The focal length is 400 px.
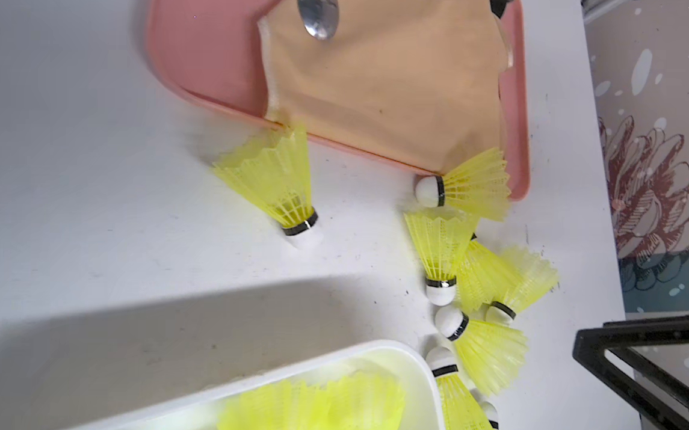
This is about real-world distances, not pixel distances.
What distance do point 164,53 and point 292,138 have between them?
98 mm

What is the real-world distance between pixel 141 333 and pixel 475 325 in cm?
25.0

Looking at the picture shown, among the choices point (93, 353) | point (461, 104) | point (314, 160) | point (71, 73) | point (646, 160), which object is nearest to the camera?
point (93, 353)

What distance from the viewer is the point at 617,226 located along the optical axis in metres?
0.627

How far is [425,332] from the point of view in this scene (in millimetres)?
346

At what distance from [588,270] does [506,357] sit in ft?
0.862

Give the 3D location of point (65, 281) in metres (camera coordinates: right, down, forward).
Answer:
(-0.143, 0.034, 0.237)

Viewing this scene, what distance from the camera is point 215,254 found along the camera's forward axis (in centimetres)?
27.6

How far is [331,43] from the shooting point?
1.124 feet

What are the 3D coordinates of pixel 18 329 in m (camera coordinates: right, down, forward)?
(-0.157, 0.054, 0.224)

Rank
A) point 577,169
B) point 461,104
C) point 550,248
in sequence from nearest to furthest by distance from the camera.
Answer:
point 461,104 < point 550,248 < point 577,169

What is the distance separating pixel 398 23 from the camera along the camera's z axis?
379 mm

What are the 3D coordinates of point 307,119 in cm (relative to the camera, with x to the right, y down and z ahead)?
(-2.4, -6.3, 30.9)

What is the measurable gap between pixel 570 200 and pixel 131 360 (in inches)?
19.85

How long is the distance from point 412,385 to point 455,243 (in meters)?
0.114

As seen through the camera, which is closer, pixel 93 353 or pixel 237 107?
pixel 93 353

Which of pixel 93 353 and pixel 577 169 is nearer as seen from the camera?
pixel 93 353

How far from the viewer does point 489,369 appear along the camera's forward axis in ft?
1.067

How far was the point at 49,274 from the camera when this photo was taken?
0.235 meters

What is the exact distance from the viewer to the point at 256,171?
0.832 ft

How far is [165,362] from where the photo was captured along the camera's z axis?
250 mm

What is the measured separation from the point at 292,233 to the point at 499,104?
27.5 centimetres

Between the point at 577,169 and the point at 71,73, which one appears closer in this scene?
the point at 71,73
